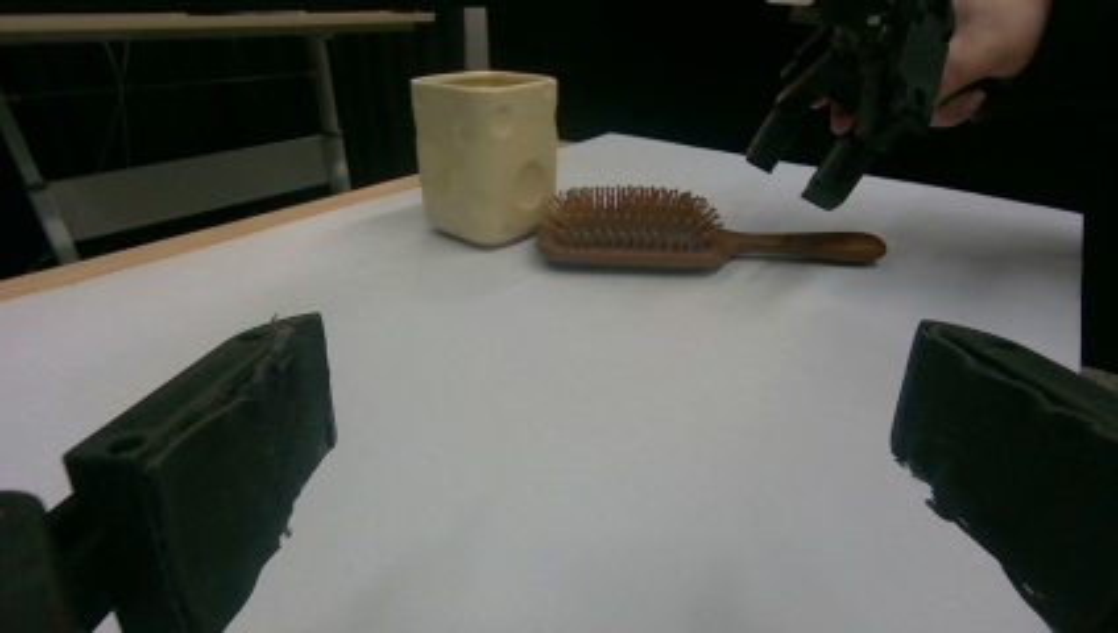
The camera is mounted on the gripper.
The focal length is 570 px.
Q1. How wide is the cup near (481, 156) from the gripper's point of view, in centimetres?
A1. Probably around 10 centimetres.

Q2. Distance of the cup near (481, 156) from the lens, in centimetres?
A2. 38 centimetres from the camera.

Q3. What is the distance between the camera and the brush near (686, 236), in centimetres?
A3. Maybe 36 centimetres.

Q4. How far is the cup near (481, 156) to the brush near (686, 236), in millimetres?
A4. I'd say 143 millimetres.

